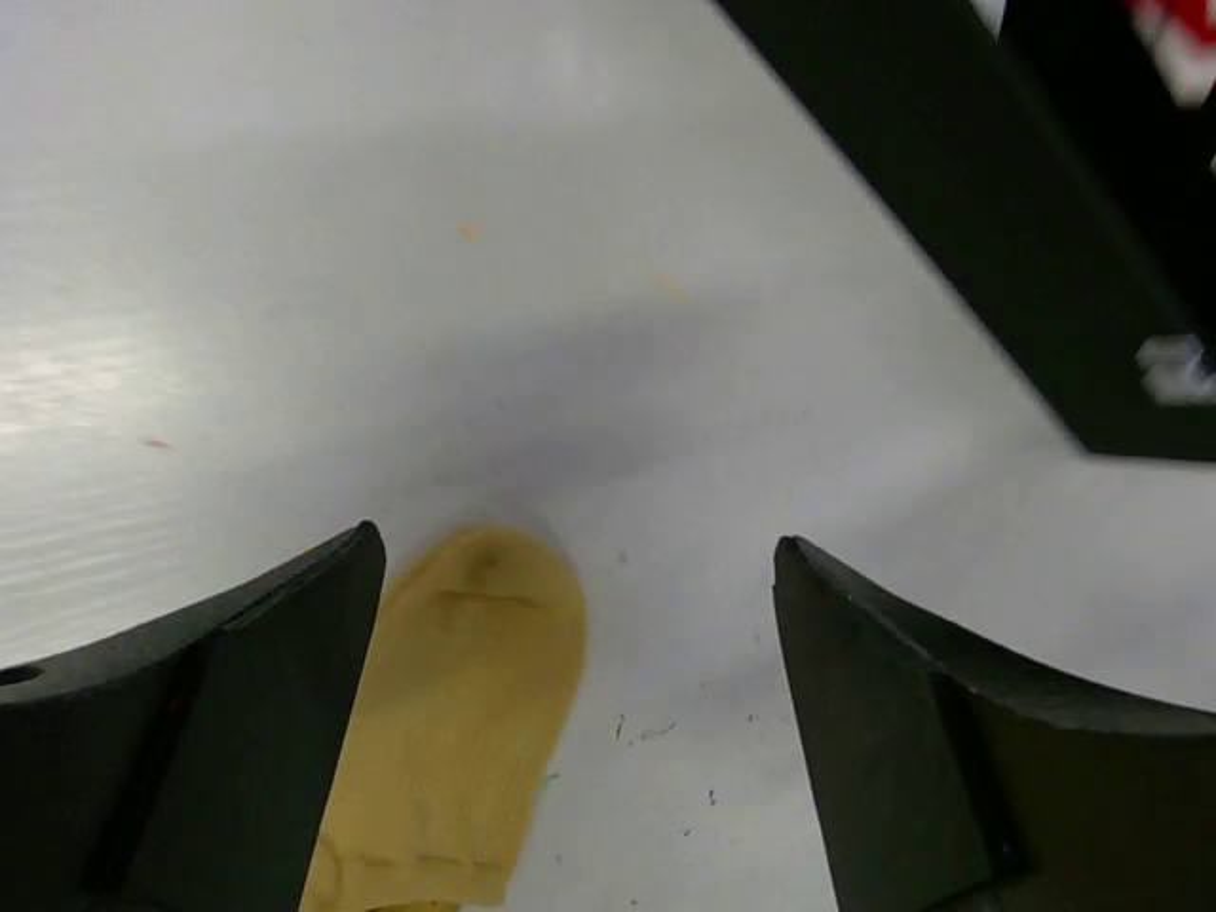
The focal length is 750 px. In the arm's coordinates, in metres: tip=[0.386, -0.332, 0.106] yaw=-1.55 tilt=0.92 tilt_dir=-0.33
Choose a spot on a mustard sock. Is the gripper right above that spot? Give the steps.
Mustard sock: at (479, 637)
Spot straight below the gripper: (468, 505)
Error right in the picture ≈ 0.002 m
Error up in the picture ≈ -0.041 m
Picture right, in the arm's axes = (cos(yaw), sin(yaw)) = (cos(-1.55), sin(-1.55)) = (0.021, -1.000)
Picture up, in the arm's axes = (-sin(yaw), cos(yaw)) = (1.000, 0.021)
Move = error right × picture right + error up × picture up = 0.002 × (0.021, -1.000) + (-0.041) × (1.000, 0.021) = (-0.041, -0.003) m
Target = tip + move = (0.386, -0.332) + (-0.041, -0.003) = (0.345, -0.335) m
Length of the move = √((-0.041)² + (-0.003)²) = 0.041 m
Lined up (within 0.02 m)? 0.041 ≥ 0.02, so no
